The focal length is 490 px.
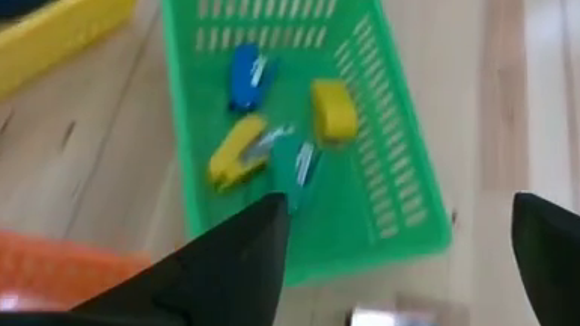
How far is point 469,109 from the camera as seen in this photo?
0.318 m

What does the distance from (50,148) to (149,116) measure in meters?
0.047

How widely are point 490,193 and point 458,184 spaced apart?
23mm

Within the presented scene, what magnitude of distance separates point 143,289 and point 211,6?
210 millimetres

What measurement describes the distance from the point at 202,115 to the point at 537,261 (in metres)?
0.207

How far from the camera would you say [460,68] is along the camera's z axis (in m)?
0.329

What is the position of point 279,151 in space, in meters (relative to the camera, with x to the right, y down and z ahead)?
(-0.005, -0.006, 0.259)

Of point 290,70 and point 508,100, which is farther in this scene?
point 508,100

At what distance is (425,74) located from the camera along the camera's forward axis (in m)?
0.320

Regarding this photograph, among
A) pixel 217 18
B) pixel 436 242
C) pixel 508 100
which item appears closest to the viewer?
pixel 436 242

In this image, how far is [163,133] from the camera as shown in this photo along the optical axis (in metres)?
0.266

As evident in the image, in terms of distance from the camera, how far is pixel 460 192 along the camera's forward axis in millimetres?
294

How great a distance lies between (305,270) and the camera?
7.88 inches

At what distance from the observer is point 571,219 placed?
0.084 meters

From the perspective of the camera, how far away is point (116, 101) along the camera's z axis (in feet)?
0.873

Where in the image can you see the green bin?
(378,175)

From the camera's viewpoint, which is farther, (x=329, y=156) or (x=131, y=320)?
(x=329, y=156)

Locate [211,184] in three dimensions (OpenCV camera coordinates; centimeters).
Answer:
(-3.9, 1.1, 25.7)
